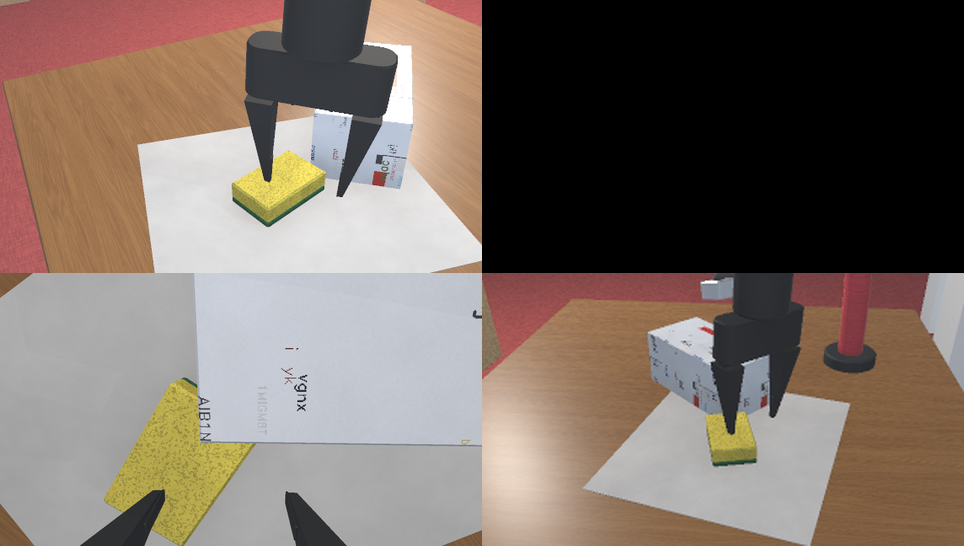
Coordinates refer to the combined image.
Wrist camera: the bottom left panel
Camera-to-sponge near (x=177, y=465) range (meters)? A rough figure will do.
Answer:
0.16
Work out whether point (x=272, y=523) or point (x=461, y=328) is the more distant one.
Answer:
point (x=272, y=523)
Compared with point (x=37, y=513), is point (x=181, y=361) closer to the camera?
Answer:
Yes.
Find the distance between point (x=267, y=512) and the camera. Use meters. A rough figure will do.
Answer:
0.19
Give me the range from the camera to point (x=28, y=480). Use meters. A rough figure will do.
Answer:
0.20
